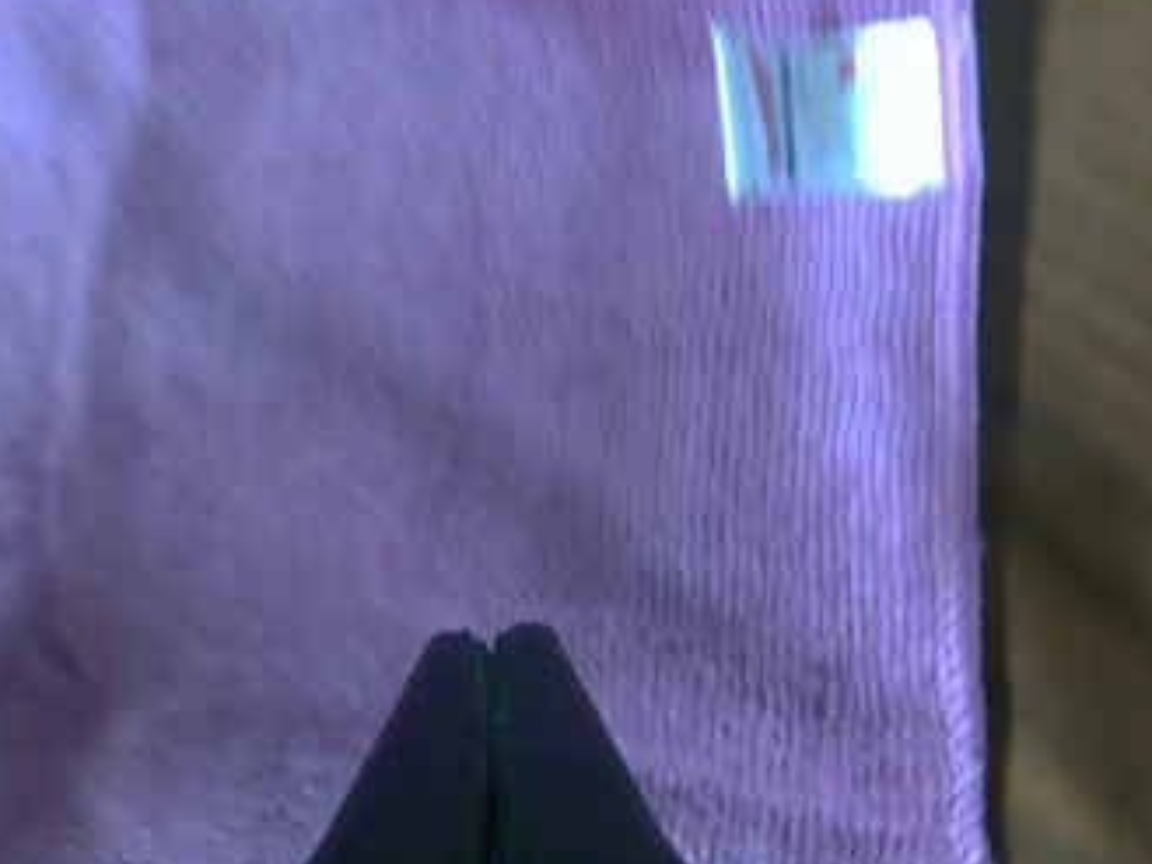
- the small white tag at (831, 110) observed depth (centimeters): 16
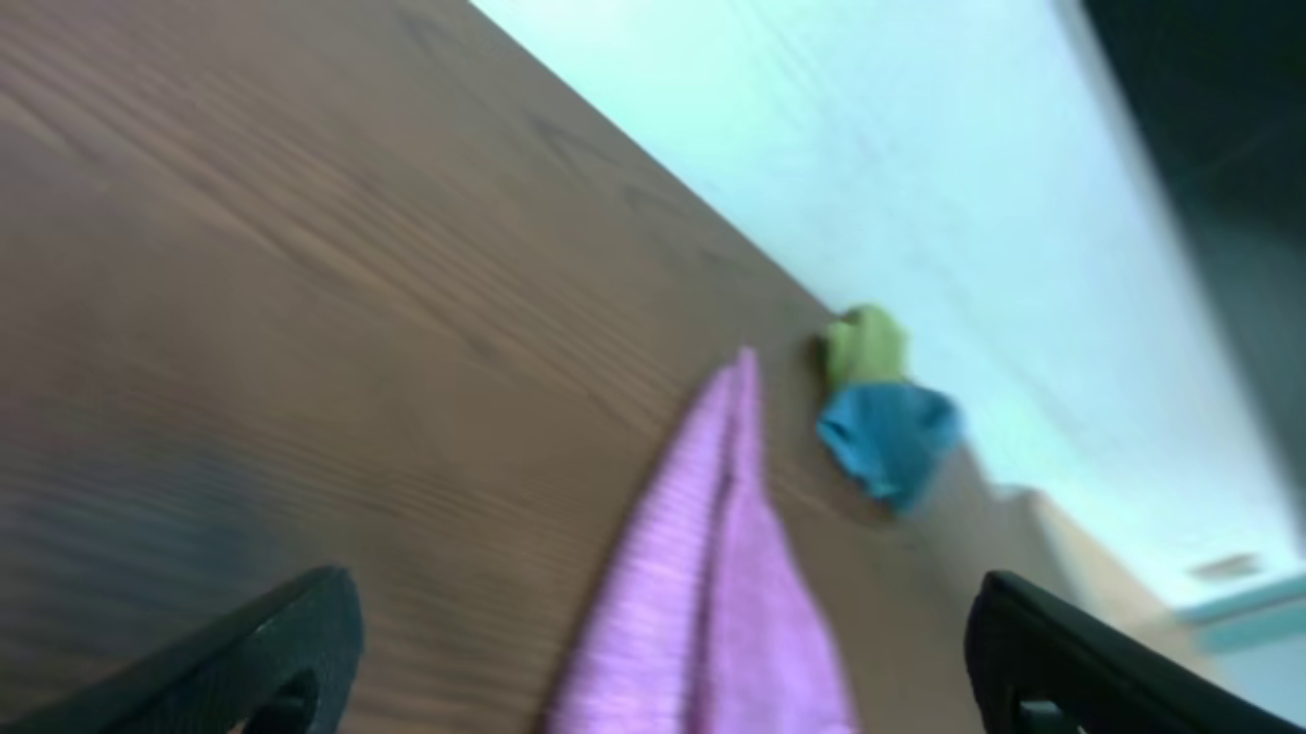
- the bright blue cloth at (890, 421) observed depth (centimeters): 63
